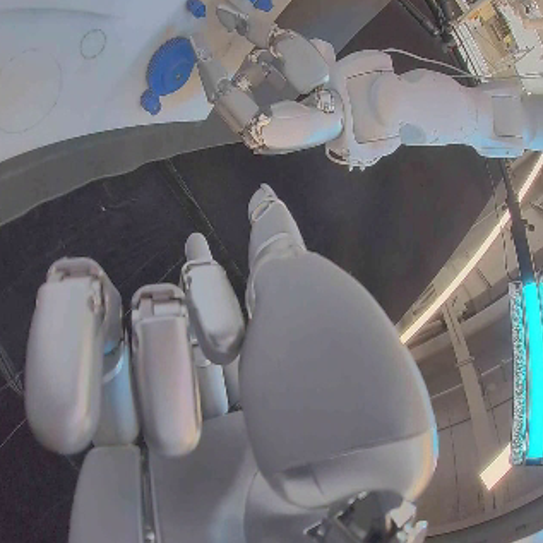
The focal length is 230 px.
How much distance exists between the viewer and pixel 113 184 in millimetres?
668

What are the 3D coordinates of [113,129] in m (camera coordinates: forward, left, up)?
(0.220, 0.189, 0.138)

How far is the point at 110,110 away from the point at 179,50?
3.61 inches

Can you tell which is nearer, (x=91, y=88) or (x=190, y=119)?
(x=91, y=88)

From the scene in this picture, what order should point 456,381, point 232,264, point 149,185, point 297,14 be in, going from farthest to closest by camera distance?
point 456,381, point 232,264, point 149,185, point 297,14

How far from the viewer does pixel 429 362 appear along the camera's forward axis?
7.561 ft

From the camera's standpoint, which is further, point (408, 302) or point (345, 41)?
point (408, 302)

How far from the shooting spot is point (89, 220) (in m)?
0.590

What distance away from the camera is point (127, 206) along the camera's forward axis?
0.702 m

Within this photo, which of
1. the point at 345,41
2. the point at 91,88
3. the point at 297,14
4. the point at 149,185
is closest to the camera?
the point at 91,88

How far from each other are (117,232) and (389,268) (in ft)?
3.568

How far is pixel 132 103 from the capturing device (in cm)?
21.4

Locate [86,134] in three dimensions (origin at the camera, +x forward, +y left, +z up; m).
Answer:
(0.188, 0.202, 0.121)

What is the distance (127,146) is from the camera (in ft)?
0.875

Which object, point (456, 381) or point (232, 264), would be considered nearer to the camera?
point (232, 264)

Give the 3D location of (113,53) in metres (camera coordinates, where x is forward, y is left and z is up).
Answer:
(0.144, 0.142, 0.159)

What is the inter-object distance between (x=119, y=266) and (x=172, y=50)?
2.077ft

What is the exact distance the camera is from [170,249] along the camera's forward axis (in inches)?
31.97

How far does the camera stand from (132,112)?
8.87 inches

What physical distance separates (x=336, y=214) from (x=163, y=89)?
0.767 meters

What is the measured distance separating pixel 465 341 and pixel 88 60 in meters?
2.775

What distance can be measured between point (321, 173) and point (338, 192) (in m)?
0.089

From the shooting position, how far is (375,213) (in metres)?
0.866
